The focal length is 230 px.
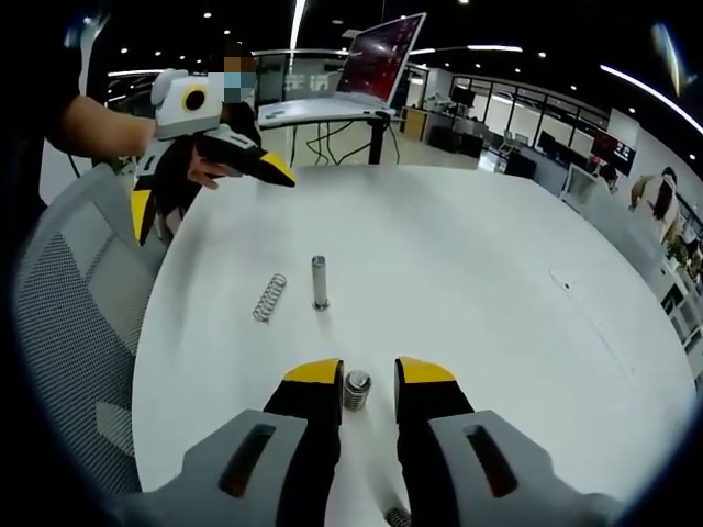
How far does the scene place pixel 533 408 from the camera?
0.455ft

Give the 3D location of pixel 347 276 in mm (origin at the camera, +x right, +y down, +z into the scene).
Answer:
(-15, 18, 256)

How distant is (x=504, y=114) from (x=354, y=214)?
20.531 feet

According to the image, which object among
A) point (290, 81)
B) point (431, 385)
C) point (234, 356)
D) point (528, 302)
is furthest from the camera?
point (290, 81)

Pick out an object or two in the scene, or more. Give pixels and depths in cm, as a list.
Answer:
- sprung pin [357,389]: 11.3 cm

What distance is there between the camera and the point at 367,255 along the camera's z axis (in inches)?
11.29

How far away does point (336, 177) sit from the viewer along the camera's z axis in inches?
18.80

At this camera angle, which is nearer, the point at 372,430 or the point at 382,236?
the point at 372,430

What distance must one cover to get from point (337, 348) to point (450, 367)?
0.332 ft

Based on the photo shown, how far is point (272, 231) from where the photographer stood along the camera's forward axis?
0.308m

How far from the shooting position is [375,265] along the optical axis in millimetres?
274

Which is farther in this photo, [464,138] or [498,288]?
[464,138]

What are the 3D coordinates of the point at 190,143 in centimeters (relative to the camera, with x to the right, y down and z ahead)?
(-19.0, -13.0, 18.4)

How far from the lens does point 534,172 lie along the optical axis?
10.626 feet

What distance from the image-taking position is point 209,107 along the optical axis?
0.162 metres

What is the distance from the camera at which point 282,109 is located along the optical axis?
15.96 inches

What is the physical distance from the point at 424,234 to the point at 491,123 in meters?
6.260

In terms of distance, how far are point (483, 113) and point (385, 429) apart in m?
6.617
